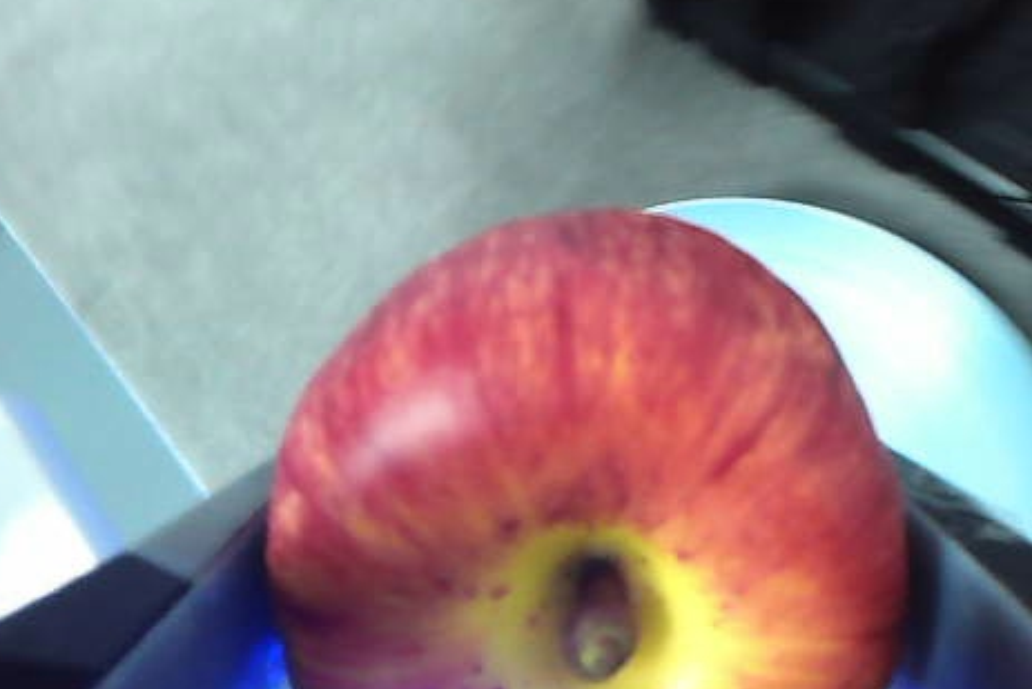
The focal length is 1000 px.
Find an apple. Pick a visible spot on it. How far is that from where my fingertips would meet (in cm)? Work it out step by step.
Where the fingertips would meet: at (587, 460), depth: about 13.4 cm
Apple: at (589, 507), depth: about 9.4 cm
Forward = object depth - fingertip depth = 9.4 - 13.4 = -4.0 cm
Right of the fingertips: about 0.0 cm
Down from the fingertips: about -0.3 cm
Straight-line distance = sqrt(forward^2 + right^2 + down^2) = sqrt((-4.0)^2 + 0.0^2 + (-0.3)^2) = 4.0 cm
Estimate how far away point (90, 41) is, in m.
0.46
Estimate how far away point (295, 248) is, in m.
0.39
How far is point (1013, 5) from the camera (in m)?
0.32
